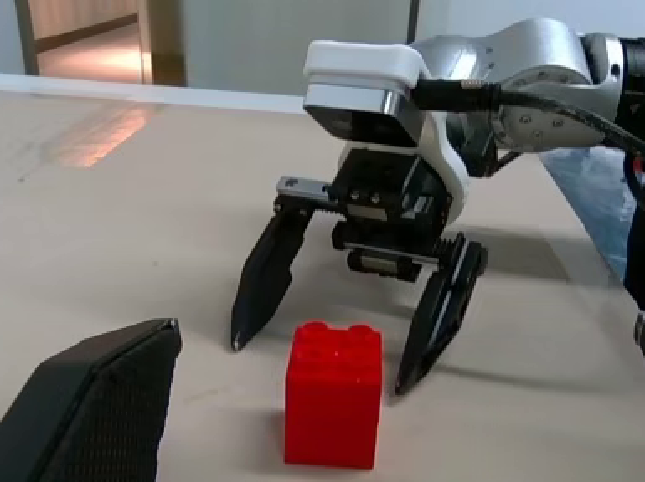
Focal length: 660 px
### How long is it, the red cube?
46 millimeters

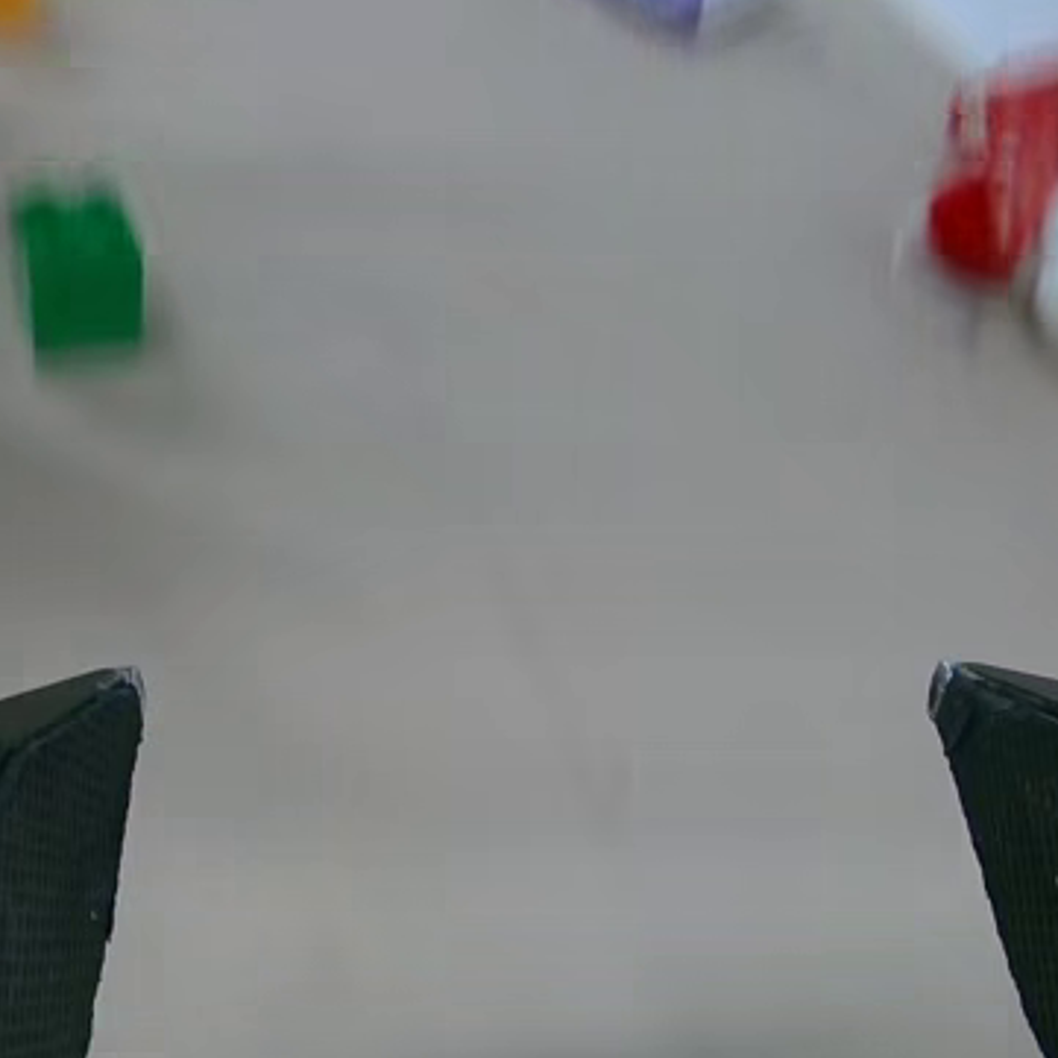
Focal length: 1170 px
### How long is it, the green cube?
44 millimeters

